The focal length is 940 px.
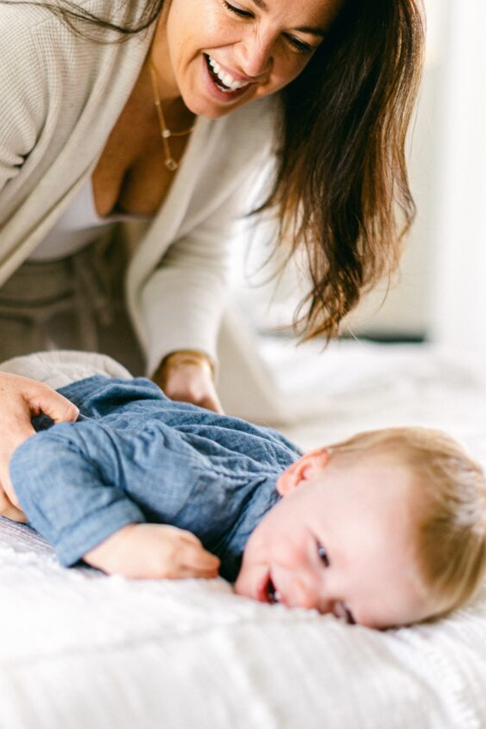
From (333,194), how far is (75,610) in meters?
0.85

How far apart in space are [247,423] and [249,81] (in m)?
0.47

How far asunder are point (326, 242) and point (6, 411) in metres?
0.63

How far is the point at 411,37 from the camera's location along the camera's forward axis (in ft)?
4.12

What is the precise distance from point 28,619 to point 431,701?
31 cm

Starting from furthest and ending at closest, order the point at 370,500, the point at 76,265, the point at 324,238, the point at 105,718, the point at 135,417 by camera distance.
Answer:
the point at 76,265 > the point at 324,238 > the point at 135,417 > the point at 370,500 > the point at 105,718

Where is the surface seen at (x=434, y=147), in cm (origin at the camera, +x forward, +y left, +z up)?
(315, -64, 73)

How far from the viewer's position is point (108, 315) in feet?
5.63

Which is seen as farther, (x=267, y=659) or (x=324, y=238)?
(x=324, y=238)

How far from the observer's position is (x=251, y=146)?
155cm

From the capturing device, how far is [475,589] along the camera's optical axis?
32.9 inches

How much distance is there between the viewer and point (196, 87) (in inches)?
50.1

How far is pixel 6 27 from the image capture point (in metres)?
1.15

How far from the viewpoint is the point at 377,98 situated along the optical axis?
4.31ft

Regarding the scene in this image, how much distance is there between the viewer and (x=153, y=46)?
1326 millimetres

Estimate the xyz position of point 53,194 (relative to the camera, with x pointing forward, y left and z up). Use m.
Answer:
(1.33, 0.27, 0.24)

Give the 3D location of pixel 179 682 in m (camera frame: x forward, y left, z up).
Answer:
(0.65, 0.04, -0.22)

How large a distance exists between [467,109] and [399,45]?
1.58 metres

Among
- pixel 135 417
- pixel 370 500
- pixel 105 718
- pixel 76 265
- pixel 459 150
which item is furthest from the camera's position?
pixel 459 150

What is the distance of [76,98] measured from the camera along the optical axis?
4.13 feet

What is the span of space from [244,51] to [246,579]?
67 cm

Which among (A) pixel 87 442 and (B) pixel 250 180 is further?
(B) pixel 250 180

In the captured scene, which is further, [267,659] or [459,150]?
[459,150]
